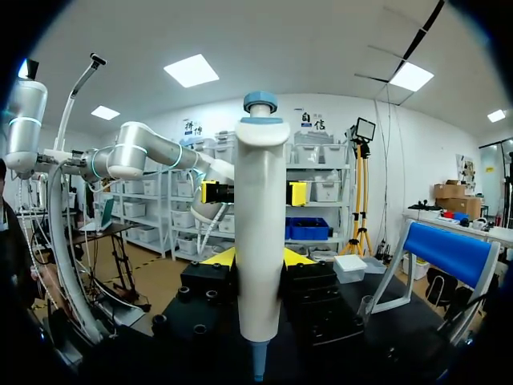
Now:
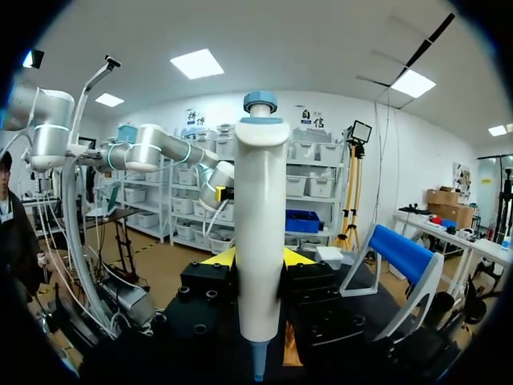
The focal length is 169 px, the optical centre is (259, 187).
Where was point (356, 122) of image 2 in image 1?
[359, 119]
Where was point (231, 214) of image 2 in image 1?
[233, 225]
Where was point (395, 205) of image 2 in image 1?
[404, 204]
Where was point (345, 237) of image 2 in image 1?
[356, 242]
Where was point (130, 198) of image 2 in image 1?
[129, 212]
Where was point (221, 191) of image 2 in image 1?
[209, 186]
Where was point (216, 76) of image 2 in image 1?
[211, 83]
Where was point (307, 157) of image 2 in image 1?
[311, 161]
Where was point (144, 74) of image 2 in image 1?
[138, 84]
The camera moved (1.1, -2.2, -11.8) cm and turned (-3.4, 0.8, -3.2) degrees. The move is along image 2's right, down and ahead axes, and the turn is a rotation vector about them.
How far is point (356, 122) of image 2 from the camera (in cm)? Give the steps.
In image 1: (359, 119)
Lens distortion: too large to triangulate
Depth ≈ 147.2 cm
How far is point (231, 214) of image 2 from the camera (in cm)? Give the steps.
In image 1: (233, 225)
Lens distortion: small
With the camera's turn undone = (233, 225) rotated by (3.4, -0.8, 3.2) degrees = (229, 213)
Disparity in x = 229 - 231 = -2 px, too small to triangulate
Depth ≈ 214.5 cm
